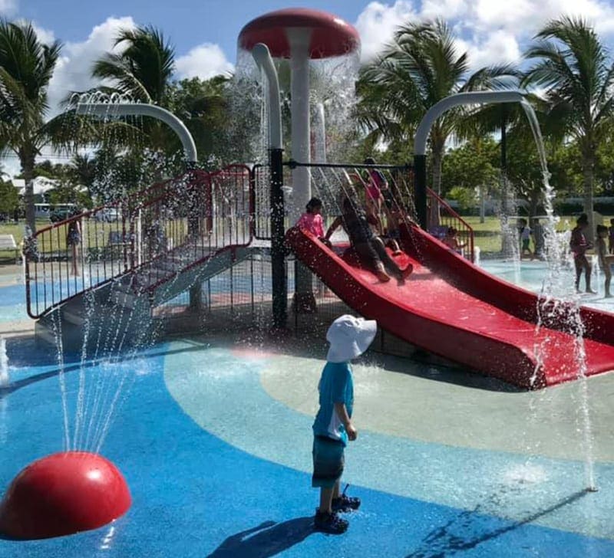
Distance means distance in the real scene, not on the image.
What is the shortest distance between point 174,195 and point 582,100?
15.6 m

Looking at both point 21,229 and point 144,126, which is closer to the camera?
point 144,126

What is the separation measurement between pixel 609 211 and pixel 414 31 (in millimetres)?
38267

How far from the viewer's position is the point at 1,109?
19781 mm

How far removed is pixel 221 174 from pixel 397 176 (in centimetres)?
340

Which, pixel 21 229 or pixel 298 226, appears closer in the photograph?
pixel 298 226

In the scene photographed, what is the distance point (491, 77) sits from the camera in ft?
71.7

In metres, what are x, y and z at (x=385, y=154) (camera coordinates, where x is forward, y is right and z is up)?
(39.03, 4.45, 7.06)

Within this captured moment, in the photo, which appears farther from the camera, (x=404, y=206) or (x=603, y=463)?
(x=404, y=206)

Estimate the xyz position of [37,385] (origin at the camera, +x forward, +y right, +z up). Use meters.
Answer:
(7.60, -2.96, -1.17)

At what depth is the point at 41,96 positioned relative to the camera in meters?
21.2

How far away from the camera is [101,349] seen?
9.35 metres

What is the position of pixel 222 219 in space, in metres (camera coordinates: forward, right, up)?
(10.86, -1.32, 0.94)

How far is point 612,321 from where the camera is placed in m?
8.06

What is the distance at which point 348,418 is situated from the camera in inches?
151

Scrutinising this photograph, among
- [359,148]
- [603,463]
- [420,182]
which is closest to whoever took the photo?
[603,463]

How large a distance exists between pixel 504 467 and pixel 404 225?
21.6 feet

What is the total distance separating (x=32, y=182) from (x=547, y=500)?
20.0 m

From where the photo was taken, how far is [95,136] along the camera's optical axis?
2019 centimetres

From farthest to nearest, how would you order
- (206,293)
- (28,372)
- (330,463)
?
(206,293), (28,372), (330,463)

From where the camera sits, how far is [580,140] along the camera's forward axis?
2209 cm

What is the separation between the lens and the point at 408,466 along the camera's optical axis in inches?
196

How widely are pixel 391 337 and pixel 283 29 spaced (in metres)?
5.37
